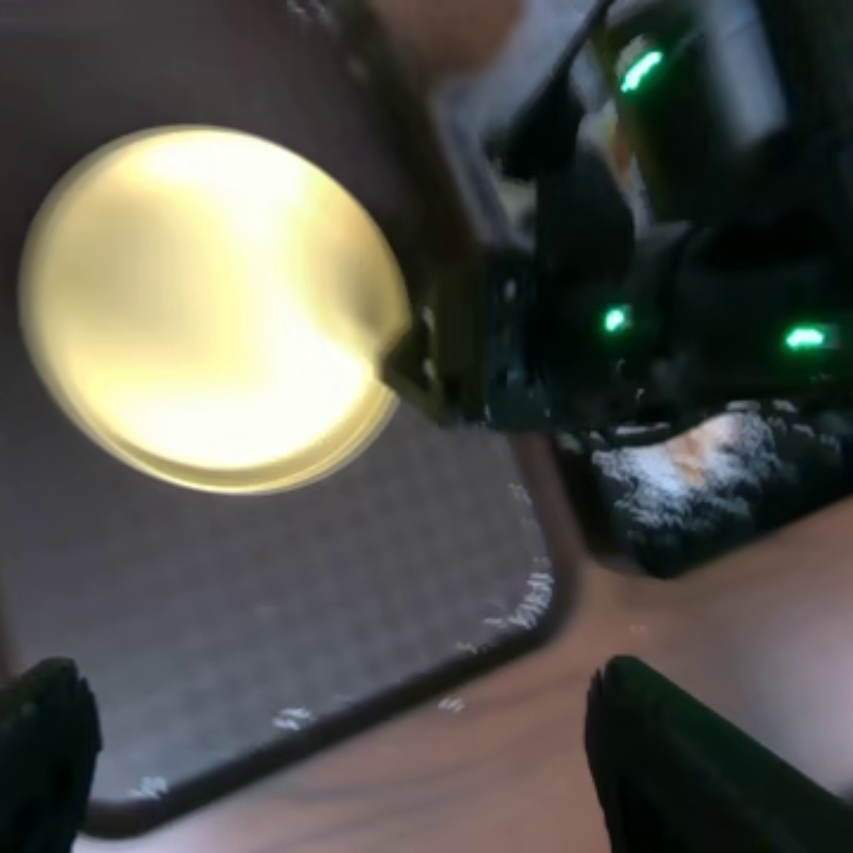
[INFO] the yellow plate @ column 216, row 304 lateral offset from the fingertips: left by 5.8 centimetres
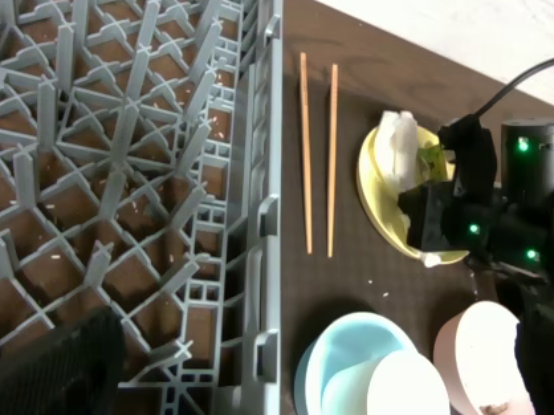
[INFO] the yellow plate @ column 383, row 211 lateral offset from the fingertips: right by 7.7 centimetres
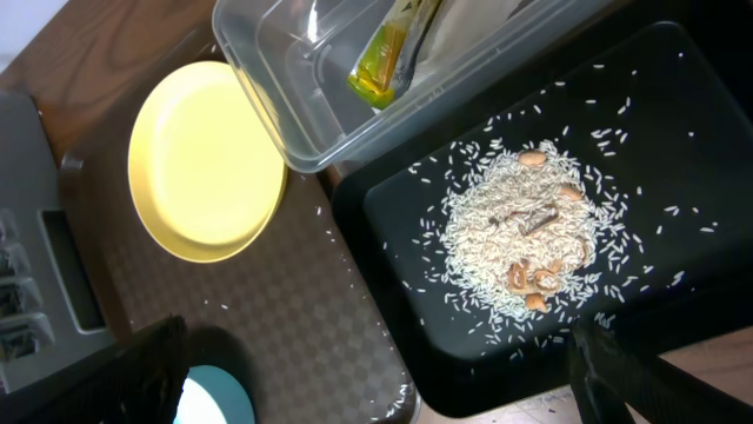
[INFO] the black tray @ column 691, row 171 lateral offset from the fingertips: right by 19.8 centimetres
